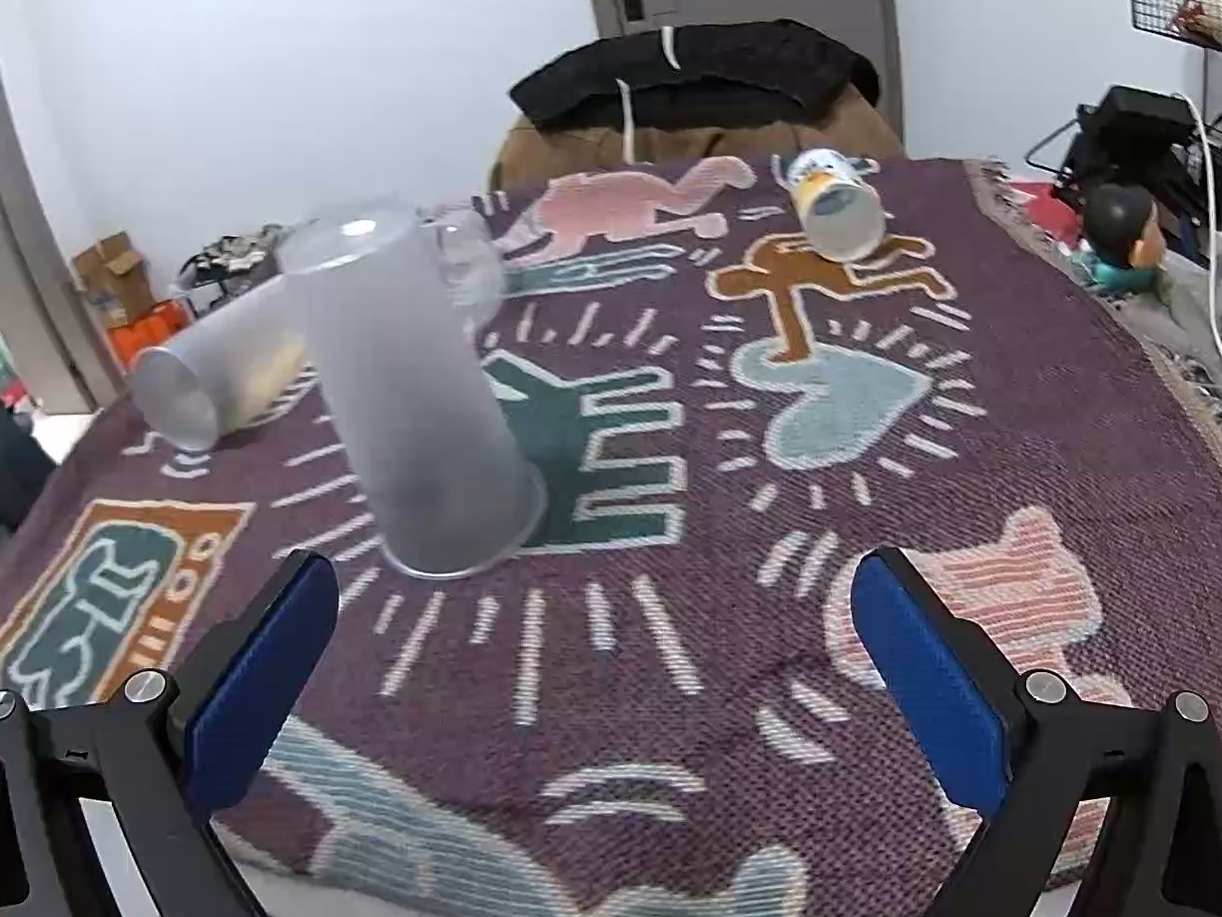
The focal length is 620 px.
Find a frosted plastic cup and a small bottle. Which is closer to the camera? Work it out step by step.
Frosted plastic cup: pixel (452, 491), depth ≈ 24.2 cm
Small bottle: pixel (835, 203), depth ≈ 40.5 cm
Depths: 24.2 < 40.5
Answer: frosted plastic cup
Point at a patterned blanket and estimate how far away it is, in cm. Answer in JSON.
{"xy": [641, 734], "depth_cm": 18.2}
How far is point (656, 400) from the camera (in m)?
0.334
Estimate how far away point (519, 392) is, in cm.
36.6
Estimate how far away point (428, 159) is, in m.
1.821
